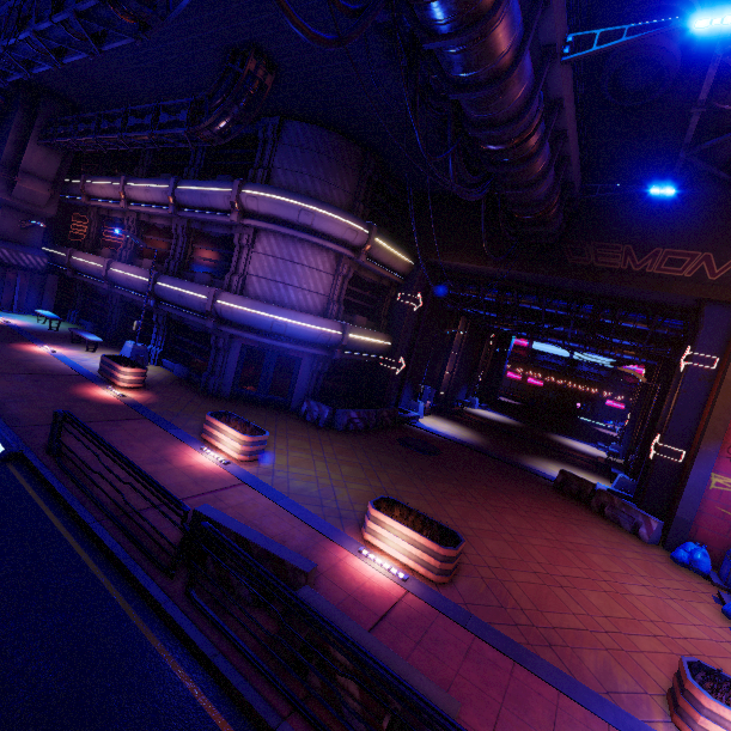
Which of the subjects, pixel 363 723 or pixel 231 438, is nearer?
pixel 363 723

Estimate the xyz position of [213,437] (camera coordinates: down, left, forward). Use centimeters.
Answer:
(224, 474, 1197)

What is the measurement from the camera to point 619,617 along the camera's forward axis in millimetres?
8652

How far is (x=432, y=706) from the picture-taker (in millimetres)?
3958

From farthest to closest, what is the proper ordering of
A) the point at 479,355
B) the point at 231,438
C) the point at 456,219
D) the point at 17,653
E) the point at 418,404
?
1. the point at 479,355
2. the point at 418,404
3. the point at 456,219
4. the point at 231,438
5. the point at 17,653

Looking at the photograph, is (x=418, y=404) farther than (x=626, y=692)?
Yes

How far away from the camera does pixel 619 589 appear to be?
9917 mm

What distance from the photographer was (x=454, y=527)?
429 inches

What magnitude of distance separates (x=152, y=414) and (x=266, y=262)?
25.3ft

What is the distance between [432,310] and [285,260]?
11884 millimetres

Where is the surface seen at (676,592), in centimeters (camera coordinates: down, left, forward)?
(625, -855, 1056)

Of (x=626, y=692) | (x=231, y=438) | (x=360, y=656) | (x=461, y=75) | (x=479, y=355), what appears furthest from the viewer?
(x=479, y=355)

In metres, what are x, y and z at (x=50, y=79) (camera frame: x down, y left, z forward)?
(-14.44, 15.90, 19.26)

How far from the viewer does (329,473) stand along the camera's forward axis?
1231cm

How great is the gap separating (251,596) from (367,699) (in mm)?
2429

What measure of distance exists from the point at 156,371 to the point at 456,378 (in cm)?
2336

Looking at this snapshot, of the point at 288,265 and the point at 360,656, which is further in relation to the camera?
the point at 288,265

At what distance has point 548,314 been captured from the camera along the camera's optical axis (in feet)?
71.6

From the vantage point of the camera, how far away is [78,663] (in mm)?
4882

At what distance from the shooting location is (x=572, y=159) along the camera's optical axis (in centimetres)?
1339

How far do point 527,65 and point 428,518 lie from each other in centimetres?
1060

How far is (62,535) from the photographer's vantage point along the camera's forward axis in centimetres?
694

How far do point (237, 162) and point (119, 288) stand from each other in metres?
10.0
